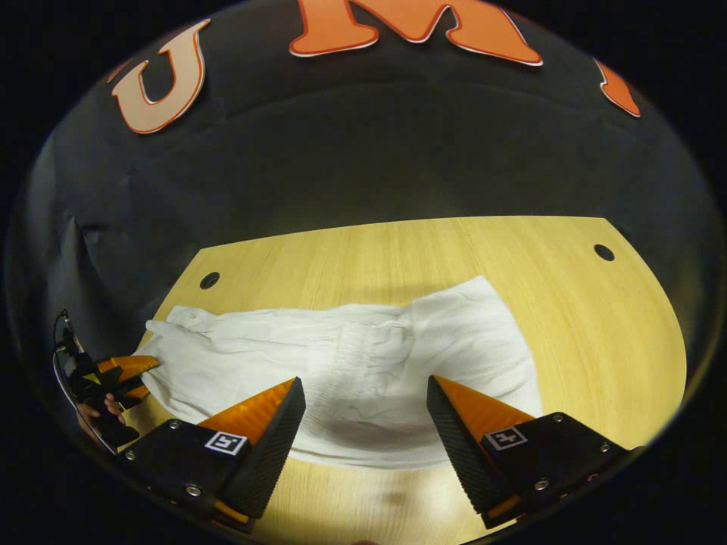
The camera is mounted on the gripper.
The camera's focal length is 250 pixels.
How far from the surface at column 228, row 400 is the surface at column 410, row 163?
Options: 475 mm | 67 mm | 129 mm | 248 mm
475 mm
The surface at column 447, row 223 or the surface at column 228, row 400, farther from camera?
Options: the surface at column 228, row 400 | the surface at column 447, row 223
the surface at column 447, row 223
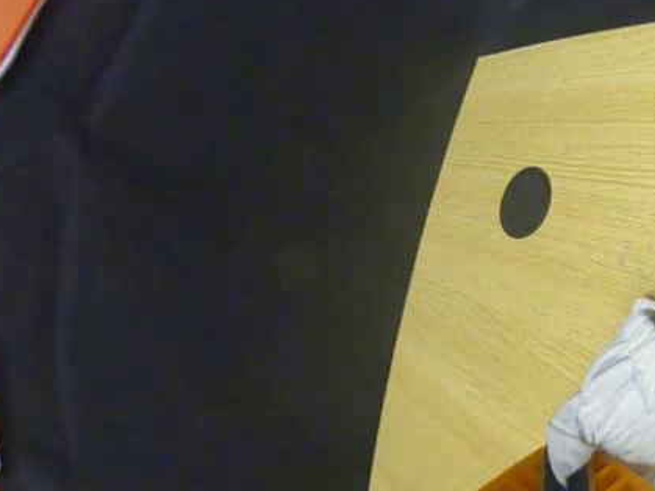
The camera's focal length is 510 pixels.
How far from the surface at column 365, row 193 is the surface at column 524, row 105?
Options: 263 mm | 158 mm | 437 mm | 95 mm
158 mm
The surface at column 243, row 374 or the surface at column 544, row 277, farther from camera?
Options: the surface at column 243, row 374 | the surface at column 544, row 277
the surface at column 243, row 374
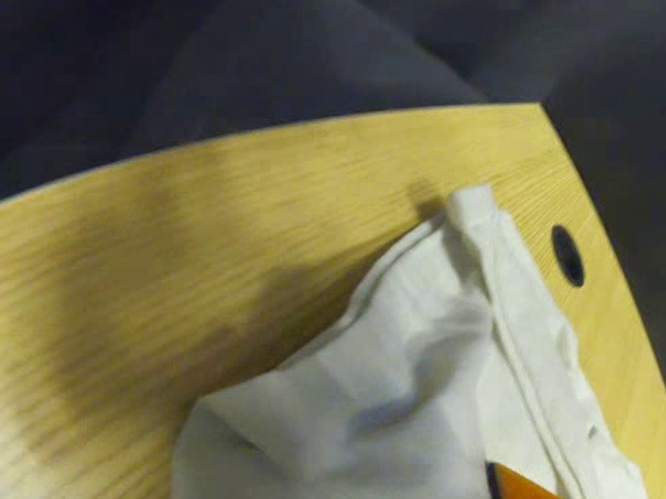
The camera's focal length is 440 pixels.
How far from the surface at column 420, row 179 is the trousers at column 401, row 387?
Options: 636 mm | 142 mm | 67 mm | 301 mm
142 mm
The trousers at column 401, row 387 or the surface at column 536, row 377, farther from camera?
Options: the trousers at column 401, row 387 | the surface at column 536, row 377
the surface at column 536, row 377
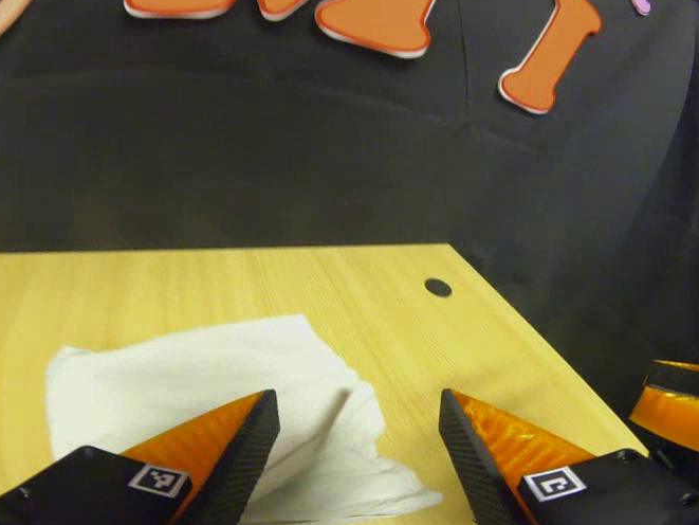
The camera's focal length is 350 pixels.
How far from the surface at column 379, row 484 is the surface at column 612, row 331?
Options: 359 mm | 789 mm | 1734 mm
789 mm
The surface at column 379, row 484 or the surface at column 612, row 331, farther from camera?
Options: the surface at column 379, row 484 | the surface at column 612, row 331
the surface at column 612, row 331
